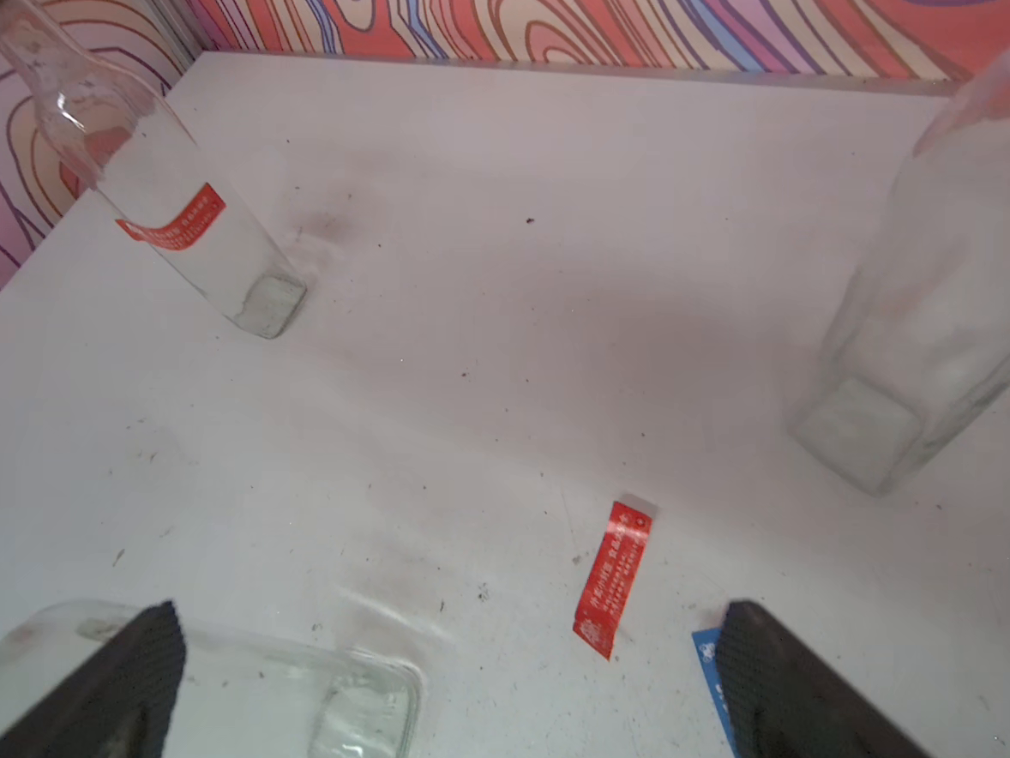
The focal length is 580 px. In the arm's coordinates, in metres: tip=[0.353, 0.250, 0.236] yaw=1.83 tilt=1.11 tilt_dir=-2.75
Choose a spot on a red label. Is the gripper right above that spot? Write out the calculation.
Red label: pixel (622, 550)
Spot straight below the gripper: (578, 720)
Error right in the picture ≈ 0.031 m
Error up in the picture ≈ 0.069 m
Picture right, in the arm's axes = (cos(yaw), sin(yaw)) = (cos(1.83), sin(1.83)) = (-0.256, 0.967)
Picture up, in the arm's axes = (-sin(yaw), cos(yaw)) = (-0.967, -0.256)
Move = error right × picture right + error up × picture up = 0.031 × (-0.256, 0.967) + 0.069 × (-0.967, -0.256) = (-0.075, 0.012) m
New position = tip + move = (0.353, 0.250) + (-0.075, 0.012) = (0.278, 0.262) m
Distance to move = √((-0.075)² + 0.012²) = 0.076 m
Lined up (within 0.02 m)? 0.076 ≥ 0.02, so no
